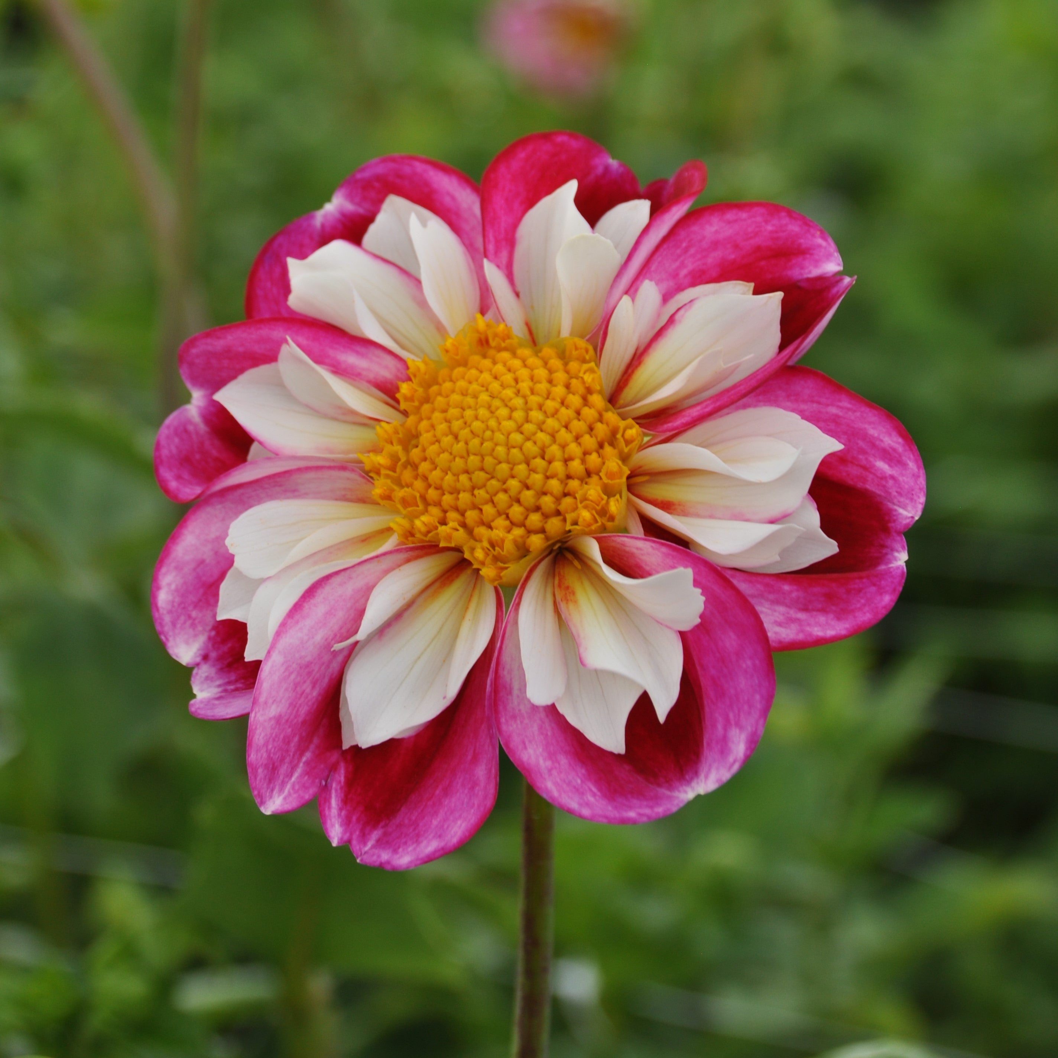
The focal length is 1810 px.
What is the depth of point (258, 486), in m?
0.205
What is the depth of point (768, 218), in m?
0.196
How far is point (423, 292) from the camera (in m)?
0.206
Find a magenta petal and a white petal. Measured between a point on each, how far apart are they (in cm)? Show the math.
Magenta petal: pixel (651, 744), depth ~ 18.9 cm
White petal: pixel (409, 661), depth ~ 19.4 cm
Difference across the image ~ 2.7 cm
Depth difference = 19.4 - 18.9 = 0.5 cm
Total distance = sqrt(difference across the image**2 + depth difference**2) = sqrt(2.7**2 + 0.5**2) = 2.7 cm
